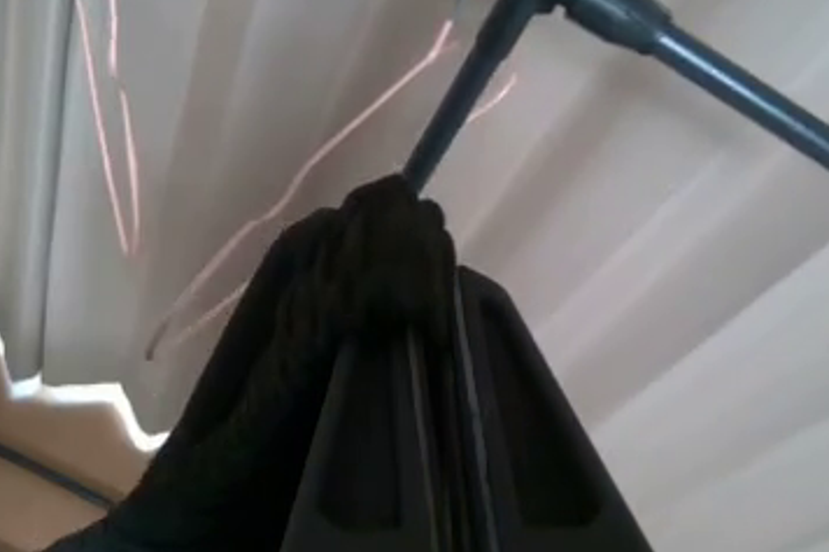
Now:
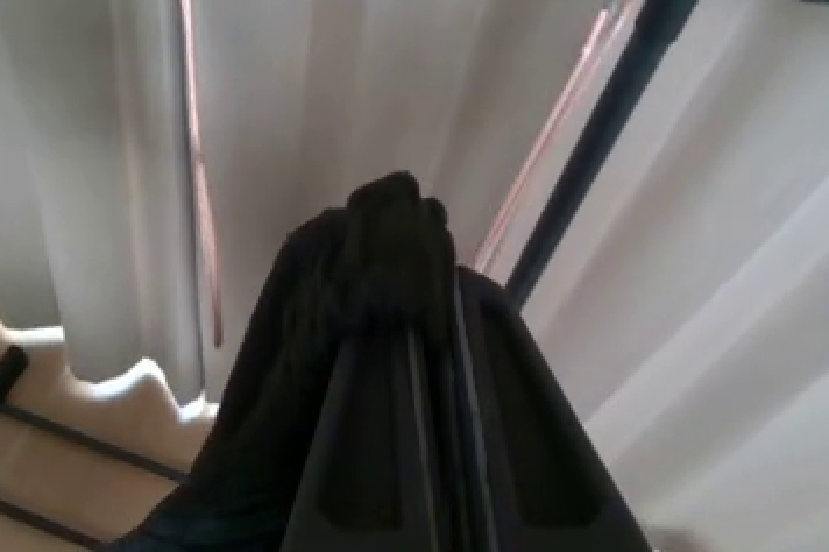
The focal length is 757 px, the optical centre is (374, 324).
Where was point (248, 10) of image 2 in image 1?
out of view
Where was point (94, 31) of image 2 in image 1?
out of view
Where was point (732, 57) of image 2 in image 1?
[571, 110]
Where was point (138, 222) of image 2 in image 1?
[3, 179]
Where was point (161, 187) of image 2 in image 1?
[33, 144]
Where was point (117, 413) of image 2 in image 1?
out of view
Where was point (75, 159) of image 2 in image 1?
out of view
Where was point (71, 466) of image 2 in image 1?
out of view
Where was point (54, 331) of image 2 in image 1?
out of view
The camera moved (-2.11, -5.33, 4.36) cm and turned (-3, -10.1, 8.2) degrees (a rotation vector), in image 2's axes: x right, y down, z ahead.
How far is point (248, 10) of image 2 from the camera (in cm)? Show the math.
Match in image 1: out of view, so can't triangulate
Estimated depth ~ 73.1 cm
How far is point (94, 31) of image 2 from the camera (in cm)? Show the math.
Match in image 1: out of view, so can't triangulate
Estimated depth ~ 83.1 cm
